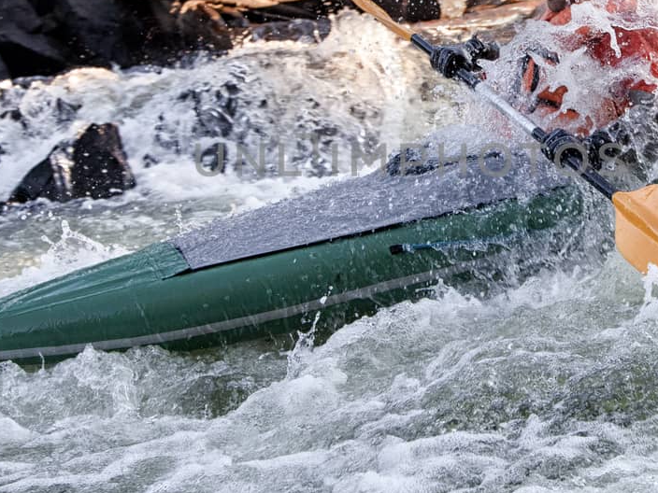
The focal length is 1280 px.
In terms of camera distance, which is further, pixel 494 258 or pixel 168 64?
pixel 168 64

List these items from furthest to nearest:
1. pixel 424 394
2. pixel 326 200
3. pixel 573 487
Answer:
1. pixel 326 200
2. pixel 424 394
3. pixel 573 487

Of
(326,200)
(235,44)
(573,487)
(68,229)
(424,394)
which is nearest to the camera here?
(573,487)

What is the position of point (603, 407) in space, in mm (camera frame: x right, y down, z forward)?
(730, 428, 3390)

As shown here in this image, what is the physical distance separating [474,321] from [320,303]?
0.49 m

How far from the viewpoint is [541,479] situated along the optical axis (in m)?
3.09

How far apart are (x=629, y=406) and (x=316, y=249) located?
117cm

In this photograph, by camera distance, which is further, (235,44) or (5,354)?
(235,44)

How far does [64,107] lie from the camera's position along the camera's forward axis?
7680 mm

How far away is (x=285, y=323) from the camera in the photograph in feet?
13.5

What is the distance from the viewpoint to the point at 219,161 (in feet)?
23.6

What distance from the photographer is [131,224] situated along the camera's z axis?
628cm

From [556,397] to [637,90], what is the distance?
115 centimetres

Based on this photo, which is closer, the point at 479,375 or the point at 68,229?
the point at 479,375

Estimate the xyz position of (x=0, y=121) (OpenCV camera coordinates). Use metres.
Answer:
(-1.92, -0.73, 7.55)

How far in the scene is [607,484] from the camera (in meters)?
2.99

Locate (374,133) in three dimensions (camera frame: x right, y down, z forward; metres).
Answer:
(0.26, -0.66, 7.34)

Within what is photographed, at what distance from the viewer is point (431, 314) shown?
13.3ft

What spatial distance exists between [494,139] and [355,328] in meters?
0.88

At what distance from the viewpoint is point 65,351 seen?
4172 mm

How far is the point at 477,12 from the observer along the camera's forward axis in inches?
340

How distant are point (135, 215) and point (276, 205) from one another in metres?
2.11

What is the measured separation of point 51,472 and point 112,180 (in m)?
3.50
